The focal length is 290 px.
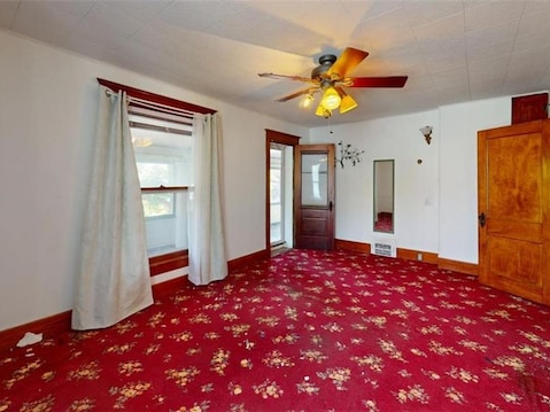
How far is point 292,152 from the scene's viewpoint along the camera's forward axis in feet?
18.7

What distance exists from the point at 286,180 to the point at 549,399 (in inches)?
185

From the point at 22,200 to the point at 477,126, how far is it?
5.32 metres

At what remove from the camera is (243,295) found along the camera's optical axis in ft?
11.0

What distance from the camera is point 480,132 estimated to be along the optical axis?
3.69m

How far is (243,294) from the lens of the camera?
11.1ft

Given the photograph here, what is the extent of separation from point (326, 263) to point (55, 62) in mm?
4155

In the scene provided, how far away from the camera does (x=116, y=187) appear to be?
2713 mm

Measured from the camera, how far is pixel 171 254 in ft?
11.6

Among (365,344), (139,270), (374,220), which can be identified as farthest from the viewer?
(374,220)

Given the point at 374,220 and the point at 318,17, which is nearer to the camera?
the point at 318,17

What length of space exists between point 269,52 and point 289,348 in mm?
2490

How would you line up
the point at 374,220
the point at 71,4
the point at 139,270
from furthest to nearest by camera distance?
the point at 374,220 > the point at 139,270 > the point at 71,4

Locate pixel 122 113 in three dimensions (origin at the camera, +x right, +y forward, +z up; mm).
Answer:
(-1506, 2789, 915)

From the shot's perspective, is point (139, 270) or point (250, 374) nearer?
point (250, 374)

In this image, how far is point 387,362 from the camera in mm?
2088

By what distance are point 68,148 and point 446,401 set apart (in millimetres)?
3435

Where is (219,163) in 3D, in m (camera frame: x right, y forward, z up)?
(-0.76, 3.89, 0.58)

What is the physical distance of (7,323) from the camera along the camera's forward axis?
2246 mm

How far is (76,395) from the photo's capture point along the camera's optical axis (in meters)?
1.75

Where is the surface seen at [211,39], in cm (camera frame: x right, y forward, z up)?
(-52, 232, 136)

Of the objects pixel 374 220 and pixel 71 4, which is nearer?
pixel 71 4

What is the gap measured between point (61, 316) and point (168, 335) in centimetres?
99
